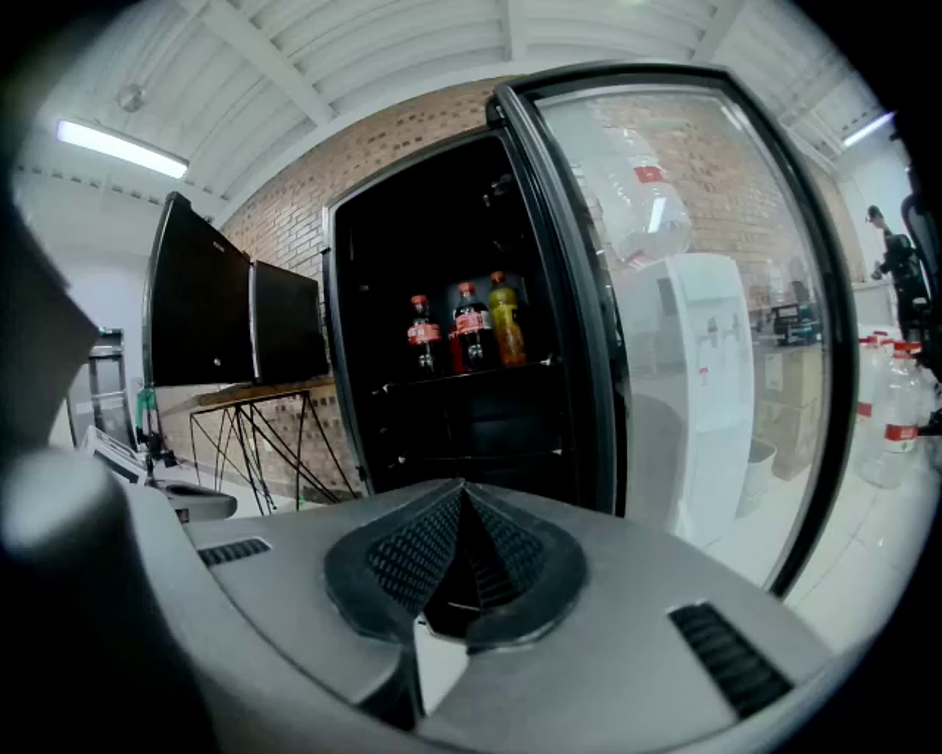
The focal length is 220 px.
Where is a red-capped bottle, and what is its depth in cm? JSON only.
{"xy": [423, 333], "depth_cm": 39.1}
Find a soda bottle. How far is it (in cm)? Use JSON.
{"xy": [473, 318], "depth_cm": 37.3}
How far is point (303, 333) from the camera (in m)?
0.81
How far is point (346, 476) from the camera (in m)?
1.08
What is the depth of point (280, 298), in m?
0.69
